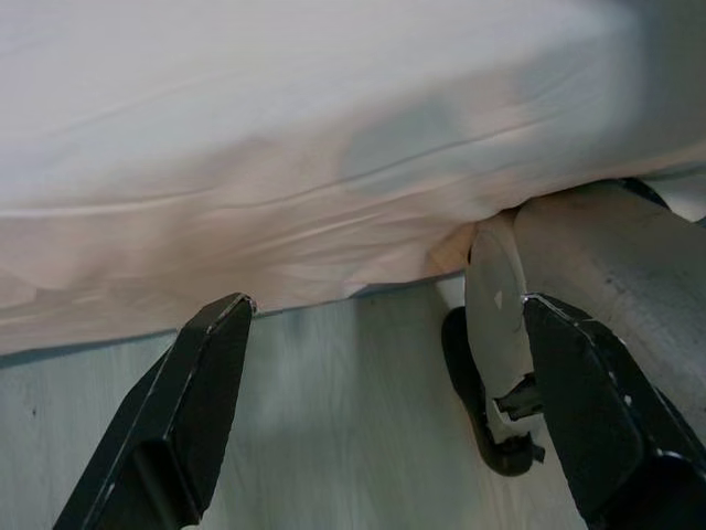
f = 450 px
**Question:** Which is further off, the surface at (320, 457) or the surface at (182, 96)?
**Answer:** surface at (320, 457)

**Question:** Work out which of the surface at (217, 140) and the surface at (202, 332) is closer to the camera.
**Answer:** surface at (202, 332)

**Question:** What is the distance between the camera and the surface at (281, 398) in inches?
**Answer:** 22

**Question:** How far is the surface at (438, 319) from where the picture was taken in inches?
**Answer:** 21

**Question:** Checking: how far is the surface at (202, 332) from the surface at (438, 319) in inches?
**Answer:** 19

